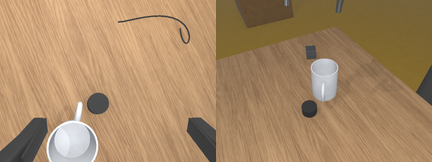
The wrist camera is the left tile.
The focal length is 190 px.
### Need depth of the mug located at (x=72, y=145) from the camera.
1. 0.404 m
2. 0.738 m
1

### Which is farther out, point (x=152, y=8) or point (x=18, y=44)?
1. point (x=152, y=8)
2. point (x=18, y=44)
1

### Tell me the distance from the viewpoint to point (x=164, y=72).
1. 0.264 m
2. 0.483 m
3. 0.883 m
2

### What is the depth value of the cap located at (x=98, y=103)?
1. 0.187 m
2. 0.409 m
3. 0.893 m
2

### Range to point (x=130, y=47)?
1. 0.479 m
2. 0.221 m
1

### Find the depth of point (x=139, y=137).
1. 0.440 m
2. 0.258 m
1

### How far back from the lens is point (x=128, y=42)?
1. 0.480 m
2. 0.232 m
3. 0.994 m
1

